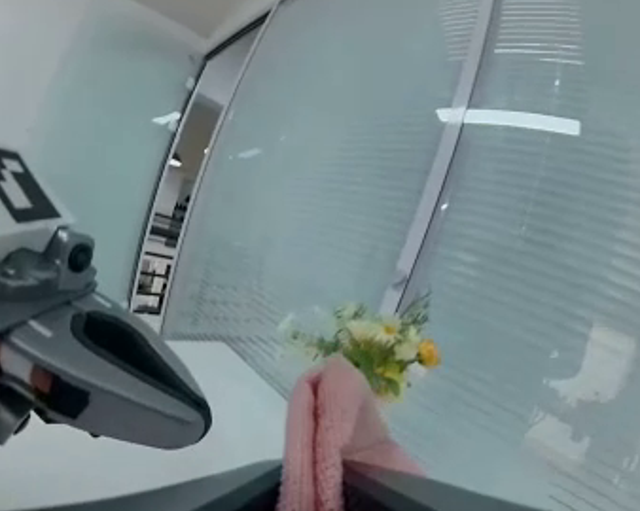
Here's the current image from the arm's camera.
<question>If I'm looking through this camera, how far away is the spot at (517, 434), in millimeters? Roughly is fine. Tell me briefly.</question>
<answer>It's about 337mm away.</answer>
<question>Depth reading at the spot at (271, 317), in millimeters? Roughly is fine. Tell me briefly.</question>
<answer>It's about 769mm away.</answer>
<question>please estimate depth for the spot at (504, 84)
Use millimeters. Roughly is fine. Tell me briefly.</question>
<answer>Maybe 498mm.</answer>
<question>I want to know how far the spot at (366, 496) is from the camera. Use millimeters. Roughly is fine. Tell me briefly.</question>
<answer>66mm or so.</answer>
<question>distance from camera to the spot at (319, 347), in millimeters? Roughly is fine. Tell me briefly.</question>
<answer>It's roughly 333mm from the lens.</answer>
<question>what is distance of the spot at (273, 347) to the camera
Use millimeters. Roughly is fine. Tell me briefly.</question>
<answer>The spot at (273, 347) sits about 740mm away.</answer>
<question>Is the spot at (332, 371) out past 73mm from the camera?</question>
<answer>Yes.</answer>
